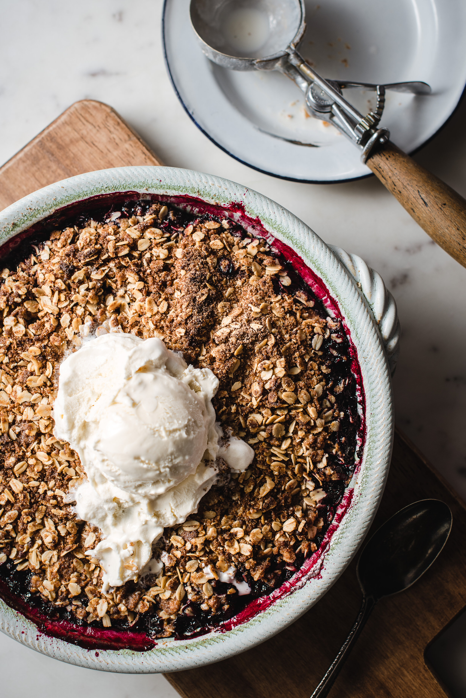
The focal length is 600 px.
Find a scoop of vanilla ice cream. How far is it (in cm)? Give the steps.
Position in the image: (135, 442)
Endpoints: (133, 335), (133, 578)
Size in the image = 578 - 335 = 243 px
True size ≈ 11.8 cm
Distance from the camera = focal length · true size / size in the image = 600 · 11.8 / 243 = 29.1 cm
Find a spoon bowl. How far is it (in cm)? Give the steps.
Position in the image: (404, 548)
Endpoints: (363, 592), (445, 504)
Size in the image = √((445 - 363)² + (592 - 504)²) = 120 px
True size ≈ 7.3 cm
Distance from the camera = focal length · true size / size in the image = 600 · 7.3 / 120 = 36.5 cm
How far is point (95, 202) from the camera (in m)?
0.331
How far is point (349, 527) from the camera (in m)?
0.318
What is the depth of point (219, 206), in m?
0.328
